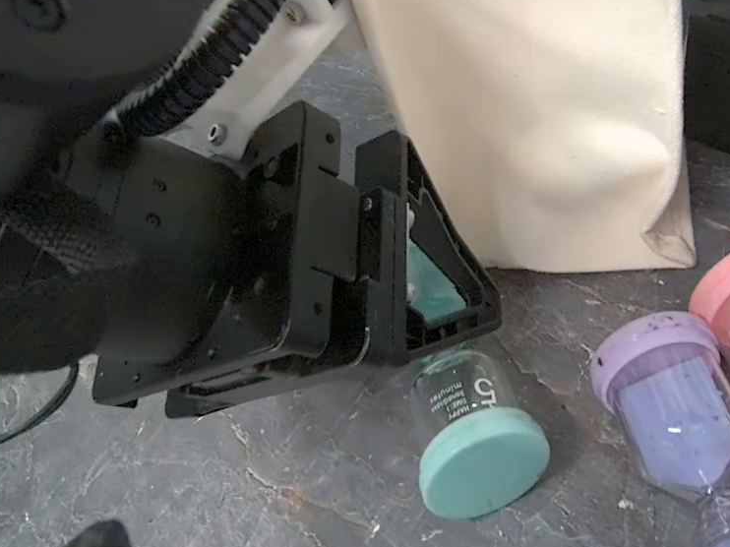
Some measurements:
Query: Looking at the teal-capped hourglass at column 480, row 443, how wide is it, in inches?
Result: Width-wise, the teal-capped hourglass at column 480, row 443 comes in at 1.4 inches.
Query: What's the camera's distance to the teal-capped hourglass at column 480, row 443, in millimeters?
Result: The range from the camera to the teal-capped hourglass at column 480, row 443 is 204 millimeters.
